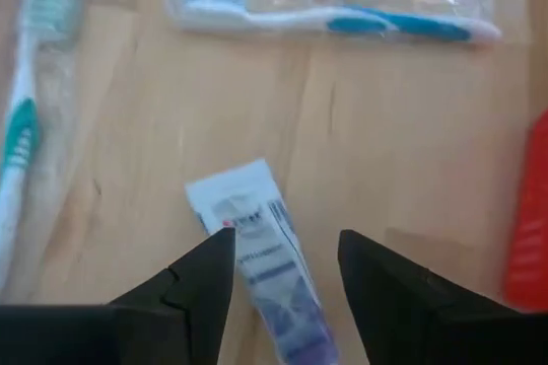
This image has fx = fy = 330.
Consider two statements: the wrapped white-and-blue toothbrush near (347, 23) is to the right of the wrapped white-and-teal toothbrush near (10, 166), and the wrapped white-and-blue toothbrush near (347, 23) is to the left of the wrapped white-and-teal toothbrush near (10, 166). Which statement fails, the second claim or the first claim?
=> the second claim
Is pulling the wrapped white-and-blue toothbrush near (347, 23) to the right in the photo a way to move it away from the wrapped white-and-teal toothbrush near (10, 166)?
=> yes
